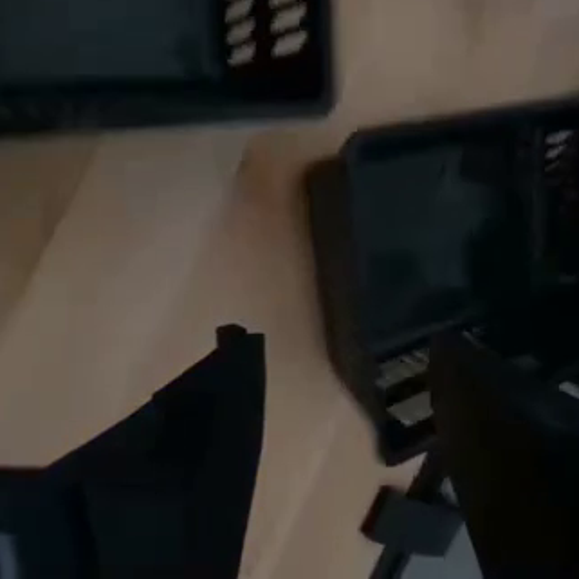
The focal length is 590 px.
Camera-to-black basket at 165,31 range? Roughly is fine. 19 cm.
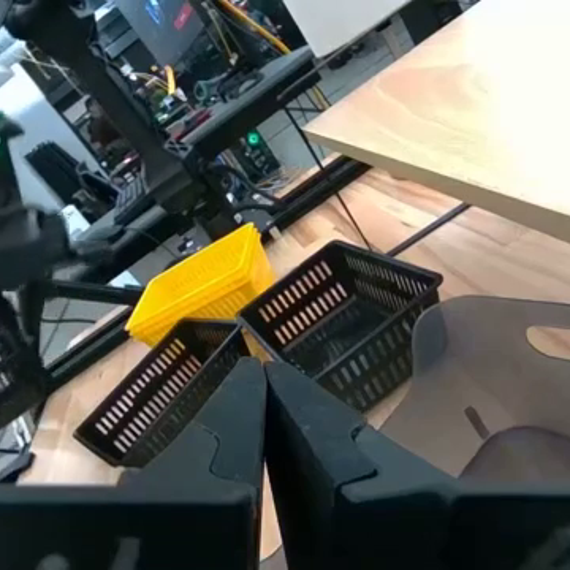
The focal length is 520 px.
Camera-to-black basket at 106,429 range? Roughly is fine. 47 cm.
